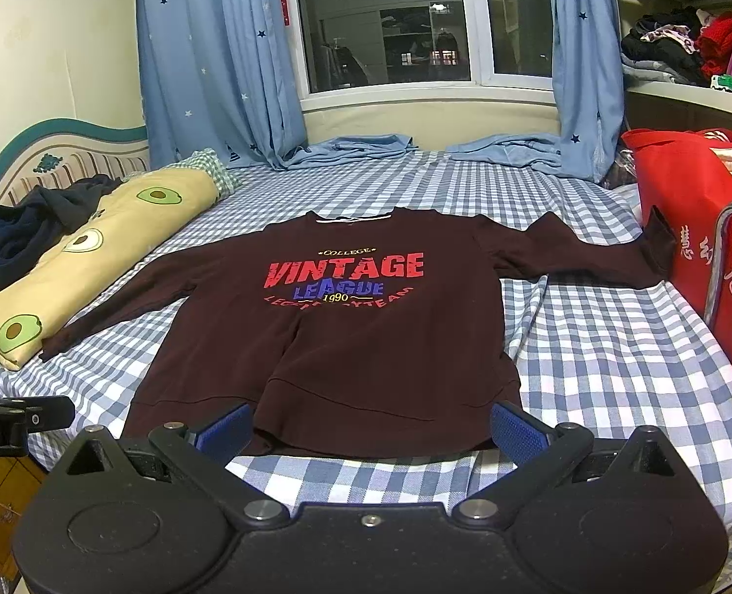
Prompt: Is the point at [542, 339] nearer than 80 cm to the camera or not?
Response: yes

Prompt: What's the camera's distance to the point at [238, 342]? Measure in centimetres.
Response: about 42.1 cm

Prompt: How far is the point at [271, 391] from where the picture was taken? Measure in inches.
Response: about 12.9 in

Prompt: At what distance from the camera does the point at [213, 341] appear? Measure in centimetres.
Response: about 42.5 cm

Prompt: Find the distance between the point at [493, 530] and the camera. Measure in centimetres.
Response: about 4.4 cm

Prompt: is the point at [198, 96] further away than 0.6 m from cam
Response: yes

